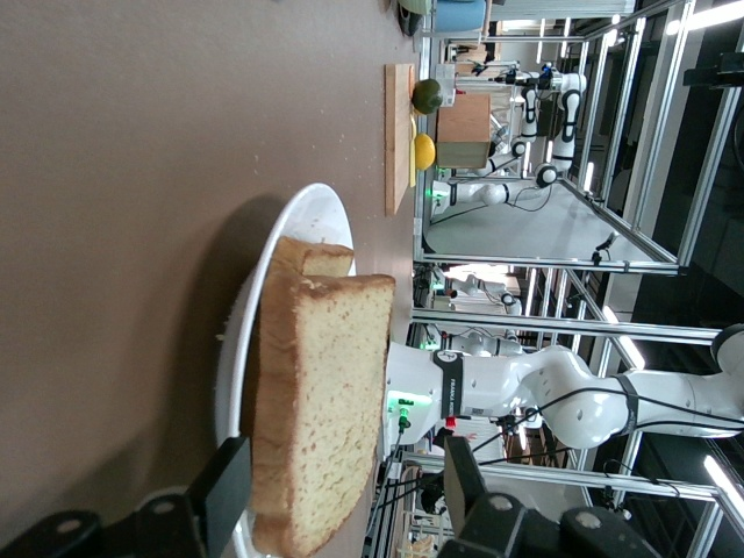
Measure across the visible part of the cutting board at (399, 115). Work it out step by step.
Real size ≈ 24.1 cm
Endpoints: (399, 64), (399, 206)
Size in the image = 206 - 64 = 142 px
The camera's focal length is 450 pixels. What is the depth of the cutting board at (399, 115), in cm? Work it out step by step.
Distance from the camera = focal length * real size / size in the image = 450 * 24.1 / 142 = 76.4 cm
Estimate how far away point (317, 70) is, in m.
0.34
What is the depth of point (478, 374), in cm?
80.8
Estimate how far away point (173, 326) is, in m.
0.18
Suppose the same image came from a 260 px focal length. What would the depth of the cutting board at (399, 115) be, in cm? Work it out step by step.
Distance from the camera = focal length * real size / size in the image = 260 * 24.1 / 142 = 44.1 cm
